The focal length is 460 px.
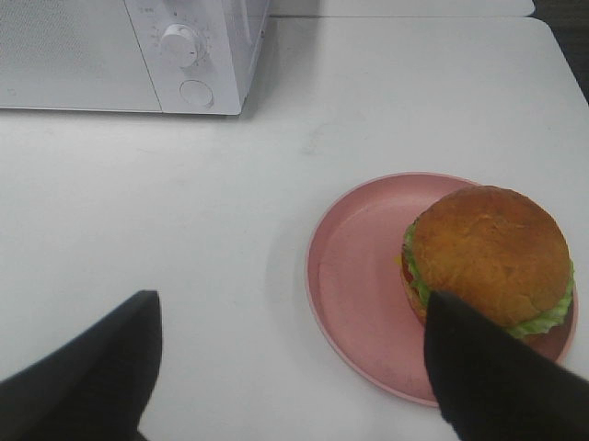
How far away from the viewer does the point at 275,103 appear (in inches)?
22.22

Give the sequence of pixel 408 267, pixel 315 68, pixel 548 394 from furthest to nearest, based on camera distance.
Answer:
pixel 315 68 → pixel 408 267 → pixel 548 394

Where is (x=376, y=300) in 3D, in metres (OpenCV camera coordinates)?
(0.069, 0.082, 0.384)

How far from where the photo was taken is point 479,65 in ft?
1.96

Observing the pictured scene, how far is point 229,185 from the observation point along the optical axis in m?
0.48

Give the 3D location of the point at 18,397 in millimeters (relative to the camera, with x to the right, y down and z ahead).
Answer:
(-41, 29, 69)

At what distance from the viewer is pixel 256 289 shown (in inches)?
15.75

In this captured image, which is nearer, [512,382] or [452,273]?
[512,382]

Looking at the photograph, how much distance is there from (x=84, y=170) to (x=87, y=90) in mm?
93

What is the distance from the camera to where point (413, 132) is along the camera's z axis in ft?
1.71

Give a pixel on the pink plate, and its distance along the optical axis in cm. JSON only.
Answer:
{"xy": [354, 277], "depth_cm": 39.9}

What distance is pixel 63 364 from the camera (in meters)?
0.08

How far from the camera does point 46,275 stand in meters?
0.42

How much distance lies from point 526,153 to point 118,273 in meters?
0.43

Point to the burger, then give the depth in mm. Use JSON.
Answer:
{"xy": [487, 258], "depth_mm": 303}

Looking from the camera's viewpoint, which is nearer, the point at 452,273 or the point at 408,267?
the point at 452,273

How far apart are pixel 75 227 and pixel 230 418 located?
24.4 centimetres

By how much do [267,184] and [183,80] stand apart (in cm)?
14.5

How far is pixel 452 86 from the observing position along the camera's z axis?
0.57 m
